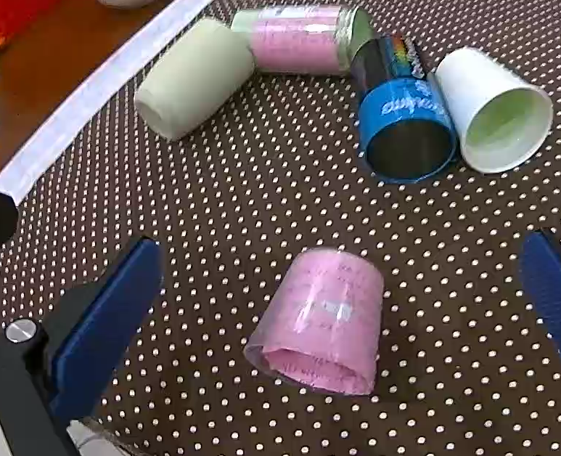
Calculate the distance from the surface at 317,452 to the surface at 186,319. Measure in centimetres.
12.4cm
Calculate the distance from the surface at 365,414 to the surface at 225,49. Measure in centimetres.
32.2cm
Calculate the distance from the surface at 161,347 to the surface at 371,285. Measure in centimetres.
14.8cm
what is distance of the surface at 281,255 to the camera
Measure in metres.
0.315m
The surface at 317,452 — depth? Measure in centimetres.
23.2cm
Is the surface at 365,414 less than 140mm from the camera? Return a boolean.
false
